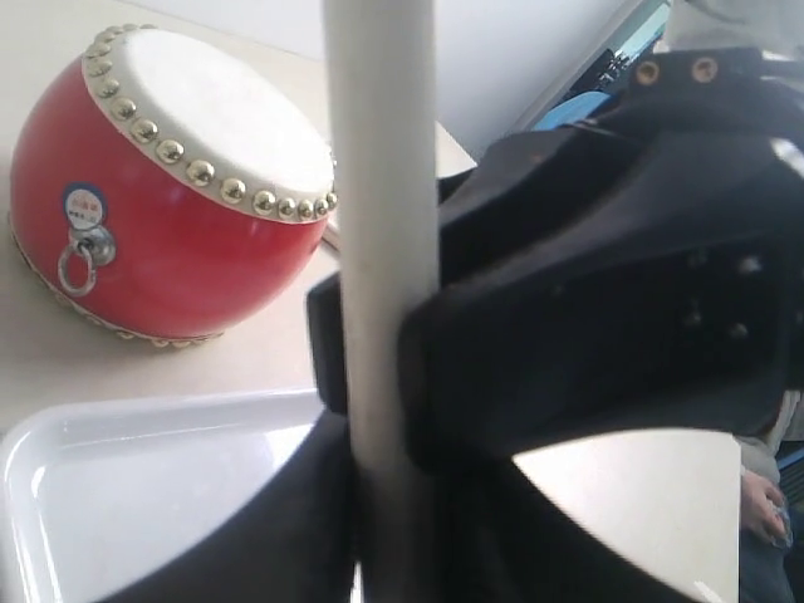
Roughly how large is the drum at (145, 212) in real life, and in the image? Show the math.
Real span ≈ 14.2 cm
Endpoints: (69, 305), (259, 76)
Apparent span = √((259 - 69)² + (305 - 76)²) = 298 px
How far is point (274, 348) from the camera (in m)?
0.352
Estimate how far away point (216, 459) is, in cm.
27.4
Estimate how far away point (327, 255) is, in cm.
46.4
